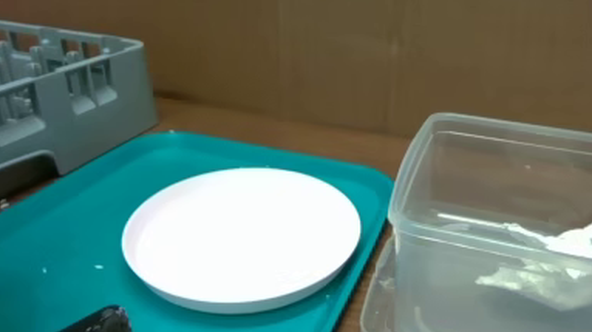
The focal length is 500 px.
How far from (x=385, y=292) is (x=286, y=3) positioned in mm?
397

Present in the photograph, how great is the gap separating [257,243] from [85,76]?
28.5 cm

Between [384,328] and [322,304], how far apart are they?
0.05 meters

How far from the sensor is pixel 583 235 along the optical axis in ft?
1.24

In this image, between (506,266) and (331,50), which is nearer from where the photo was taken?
(506,266)

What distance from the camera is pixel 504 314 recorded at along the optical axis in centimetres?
28.2

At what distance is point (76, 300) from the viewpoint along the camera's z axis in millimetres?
376

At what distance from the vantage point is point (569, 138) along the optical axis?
1.268 ft

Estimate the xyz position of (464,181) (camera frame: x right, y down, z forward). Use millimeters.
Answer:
(152, 14, 436)

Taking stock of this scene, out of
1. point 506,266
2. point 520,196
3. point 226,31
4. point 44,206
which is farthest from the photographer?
point 226,31

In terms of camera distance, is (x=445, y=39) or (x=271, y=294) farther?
(x=445, y=39)

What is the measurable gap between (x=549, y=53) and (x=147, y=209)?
0.44 m

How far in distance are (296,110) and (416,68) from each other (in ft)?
0.58

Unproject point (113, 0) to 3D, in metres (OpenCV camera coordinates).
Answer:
(-0.251, -0.232, 0.737)

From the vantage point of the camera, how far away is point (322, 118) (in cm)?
67.1

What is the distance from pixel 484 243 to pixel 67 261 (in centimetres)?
31.6

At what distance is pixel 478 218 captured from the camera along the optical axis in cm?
44.7

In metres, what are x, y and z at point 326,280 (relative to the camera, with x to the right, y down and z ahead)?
(0.024, 0.083, 0.371)

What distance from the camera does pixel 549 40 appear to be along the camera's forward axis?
0.51m

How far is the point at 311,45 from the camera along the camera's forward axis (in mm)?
632

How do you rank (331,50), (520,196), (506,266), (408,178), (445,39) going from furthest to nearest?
(331,50) > (445,39) > (520,196) > (408,178) > (506,266)

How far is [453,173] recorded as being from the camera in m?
0.43
